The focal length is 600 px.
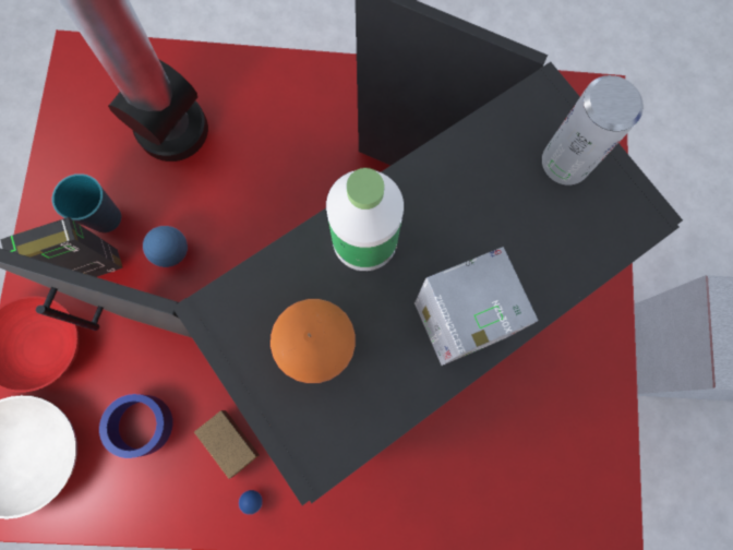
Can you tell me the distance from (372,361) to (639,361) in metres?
1.50

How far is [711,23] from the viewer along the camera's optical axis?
223.6 cm

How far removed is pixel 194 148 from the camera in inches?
43.28

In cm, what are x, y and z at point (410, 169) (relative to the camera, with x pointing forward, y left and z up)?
(63.2, -4.8, 11.2)

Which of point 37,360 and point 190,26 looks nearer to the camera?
point 37,360

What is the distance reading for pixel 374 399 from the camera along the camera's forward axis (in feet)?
1.90

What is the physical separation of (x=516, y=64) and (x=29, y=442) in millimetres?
935

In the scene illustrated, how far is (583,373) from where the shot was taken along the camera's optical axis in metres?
1.03

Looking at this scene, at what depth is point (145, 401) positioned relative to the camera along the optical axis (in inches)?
38.18

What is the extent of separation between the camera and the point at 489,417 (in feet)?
3.31

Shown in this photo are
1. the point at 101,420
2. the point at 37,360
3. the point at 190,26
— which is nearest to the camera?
the point at 101,420

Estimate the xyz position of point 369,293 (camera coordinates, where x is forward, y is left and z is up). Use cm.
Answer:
(60.2, -0.4, -1.8)

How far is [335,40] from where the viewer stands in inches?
86.92

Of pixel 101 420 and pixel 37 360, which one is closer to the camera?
pixel 101 420

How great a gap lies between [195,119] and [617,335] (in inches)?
33.45

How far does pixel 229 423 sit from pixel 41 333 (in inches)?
14.17

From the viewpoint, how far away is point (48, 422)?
39.42 inches

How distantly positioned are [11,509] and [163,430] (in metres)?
0.25

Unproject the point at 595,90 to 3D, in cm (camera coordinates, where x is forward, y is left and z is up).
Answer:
(50.6, -19.8, 16.0)

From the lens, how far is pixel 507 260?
1.602 feet

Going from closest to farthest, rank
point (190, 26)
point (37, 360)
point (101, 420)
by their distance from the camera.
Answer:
1. point (101, 420)
2. point (37, 360)
3. point (190, 26)

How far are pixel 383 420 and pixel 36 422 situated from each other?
0.70 m
